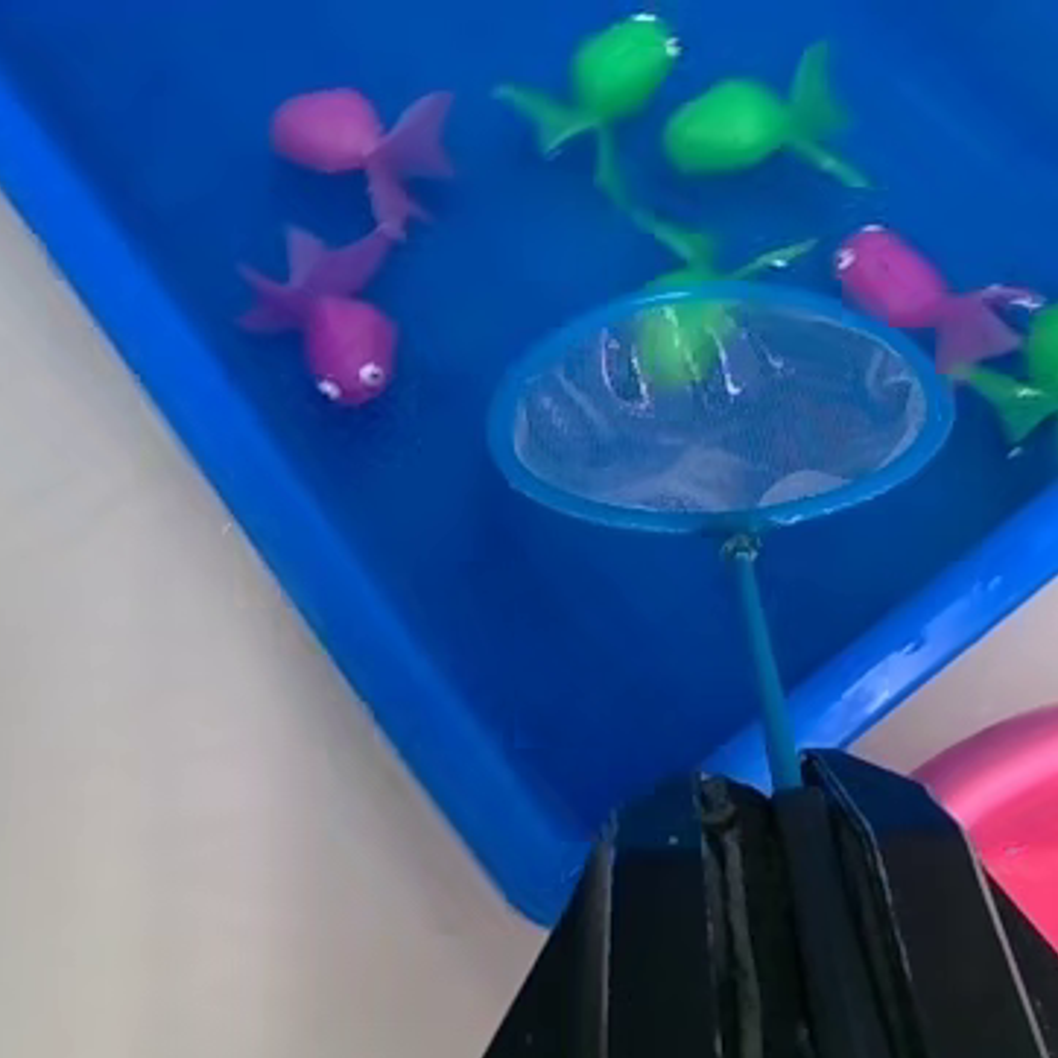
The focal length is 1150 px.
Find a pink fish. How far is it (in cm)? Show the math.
Position in the image: (881, 270)
Opposite edges: (835, 265), (1017, 343)
Span in pixels = sqrt((1017 - 835)^2 + (343 - 265)^2) = 198 px
Actual span ≈ 4.1 cm
Distance from the camera = focal length * actual span / span in pixels = 1150 * 4.1 / 198 = 23.8 cm
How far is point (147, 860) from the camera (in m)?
0.232
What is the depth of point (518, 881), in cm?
15.1
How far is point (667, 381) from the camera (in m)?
0.200
